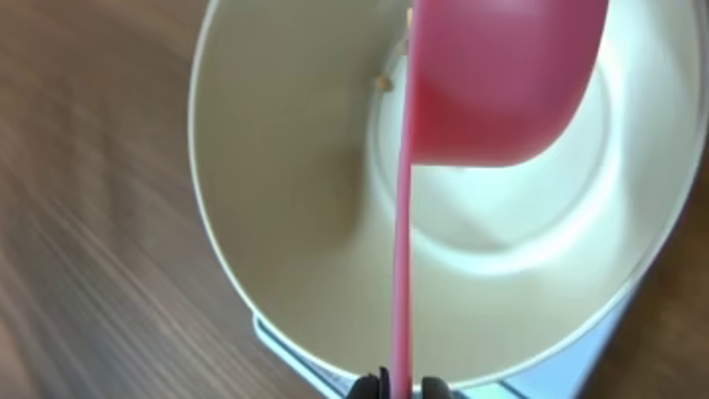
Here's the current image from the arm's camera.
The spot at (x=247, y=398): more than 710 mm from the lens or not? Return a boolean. false
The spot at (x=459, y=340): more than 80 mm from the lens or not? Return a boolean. true
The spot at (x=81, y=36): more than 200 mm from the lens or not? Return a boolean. true
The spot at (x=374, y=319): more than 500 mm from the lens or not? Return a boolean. false
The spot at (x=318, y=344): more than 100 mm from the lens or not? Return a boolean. true
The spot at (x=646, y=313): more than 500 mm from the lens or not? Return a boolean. false
